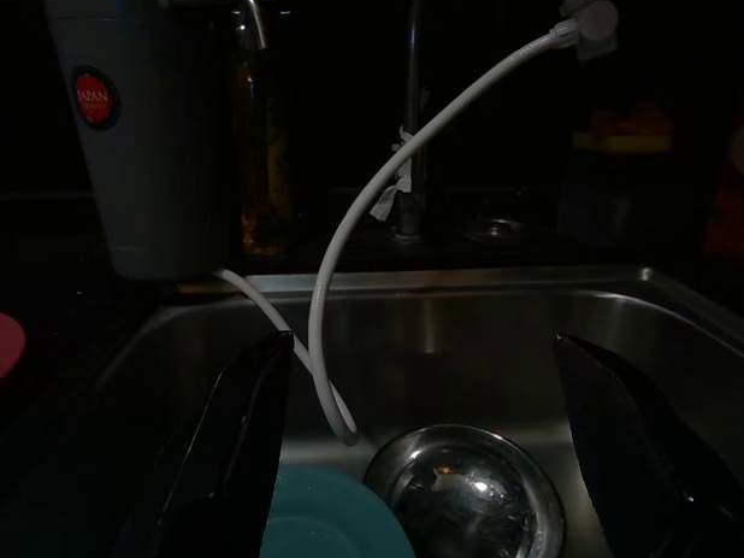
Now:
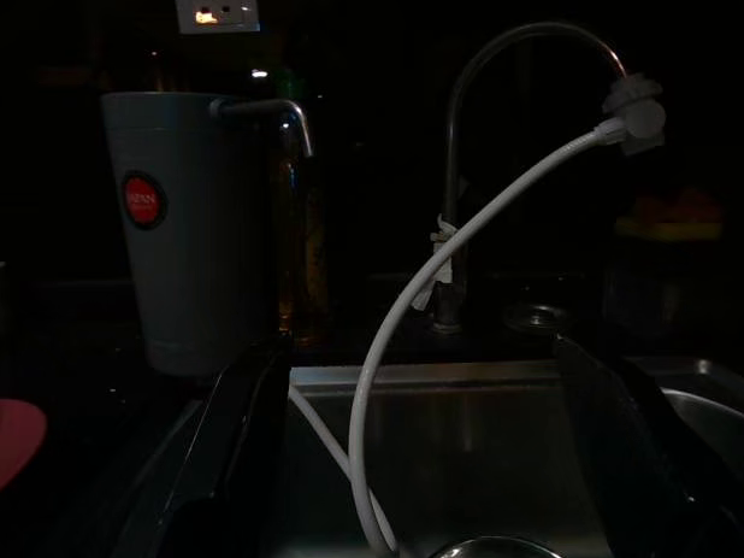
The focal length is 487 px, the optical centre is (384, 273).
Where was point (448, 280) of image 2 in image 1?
[408, 189]
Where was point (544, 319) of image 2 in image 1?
[502, 231]
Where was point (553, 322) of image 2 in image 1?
[510, 233]
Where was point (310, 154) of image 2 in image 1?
[263, 46]
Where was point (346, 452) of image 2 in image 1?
[307, 348]
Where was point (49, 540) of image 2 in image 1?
[24, 411]
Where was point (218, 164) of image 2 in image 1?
[172, 62]
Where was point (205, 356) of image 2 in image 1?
[169, 260]
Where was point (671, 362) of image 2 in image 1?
[617, 269]
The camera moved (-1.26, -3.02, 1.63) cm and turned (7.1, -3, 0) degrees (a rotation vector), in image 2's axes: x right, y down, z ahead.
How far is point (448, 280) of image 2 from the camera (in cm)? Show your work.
Same point in image 1: (408, 189)
Lens distortion: small
Corrected for the turn = (408, 189) rotated by (-7.1, 3, 0) degrees = (433, 250)
Shift in y = 250 − 280 = -30 px
Pixels from centre = 250 − 273 = -23 px
Depth = (focal length × move down − pixels from centre × move ahead) ÷ shift = (487 × (-3.02) − (-23) × 1.63) ÷ (-30) = (-1470.74 − (-37.49)) ÷ (-30) = -1433.25 ÷ (-30) = 47.8 cm
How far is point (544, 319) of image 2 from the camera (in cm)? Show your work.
Same point in image 1: (502, 231)
Lens distortion: small
Corrected for the turn = (502, 231) rotated by (-7.1, 3, 0) degrees = (529, 291)
Shift in y = 291 − 319 = -28 px
Pixels from centre = 291 − 273 = 18 px
Depth = (focal length × move down − pixels from centre × move ahead) ÷ shift = (487 × (-3.02) − 18 × 1.63) ÷ (-28) = (-1470.74 − 29.34) ÷ (-28) = -1500.08 ÷ (-28) = 53.6 cm
